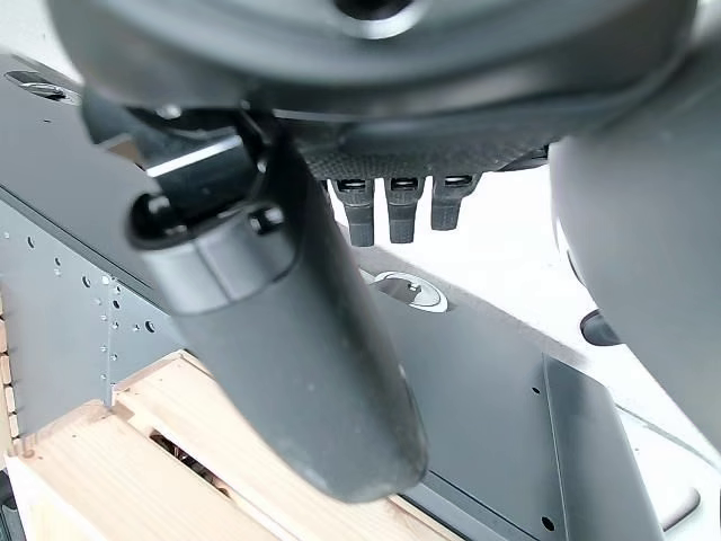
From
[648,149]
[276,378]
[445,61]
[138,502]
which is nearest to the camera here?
[445,61]

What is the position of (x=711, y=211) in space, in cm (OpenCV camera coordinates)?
(8.6, -1.7, 8.2)

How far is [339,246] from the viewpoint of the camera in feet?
0.23

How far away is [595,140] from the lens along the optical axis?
0.375ft

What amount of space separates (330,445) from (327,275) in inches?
1.59

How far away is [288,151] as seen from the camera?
2.43 inches

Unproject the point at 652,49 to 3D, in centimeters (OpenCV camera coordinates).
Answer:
(4.0, -3.2, 4.6)

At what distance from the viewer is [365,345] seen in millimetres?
75

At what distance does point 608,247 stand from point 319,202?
4.20 inches

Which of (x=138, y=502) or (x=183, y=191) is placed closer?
(x=183, y=191)

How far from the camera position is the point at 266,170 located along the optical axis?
5.6cm

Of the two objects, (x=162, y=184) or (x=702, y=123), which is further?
(x=702, y=123)

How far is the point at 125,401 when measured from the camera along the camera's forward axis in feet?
0.98

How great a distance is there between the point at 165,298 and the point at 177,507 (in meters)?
0.28

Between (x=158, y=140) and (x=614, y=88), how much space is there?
2.75 inches

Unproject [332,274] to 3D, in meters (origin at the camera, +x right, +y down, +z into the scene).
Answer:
(-0.005, -0.001, 0.066)

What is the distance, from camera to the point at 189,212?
0.06m

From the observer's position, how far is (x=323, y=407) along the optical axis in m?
0.07

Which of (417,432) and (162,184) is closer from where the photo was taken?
(162,184)

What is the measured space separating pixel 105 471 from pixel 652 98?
1.174 ft

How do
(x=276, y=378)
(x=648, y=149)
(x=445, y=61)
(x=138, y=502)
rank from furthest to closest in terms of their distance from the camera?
1. (x=138, y=502)
2. (x=648, y=149)
3. (x=276, y=378)
4. (x=445, y=61)

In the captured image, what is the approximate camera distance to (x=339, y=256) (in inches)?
2.73
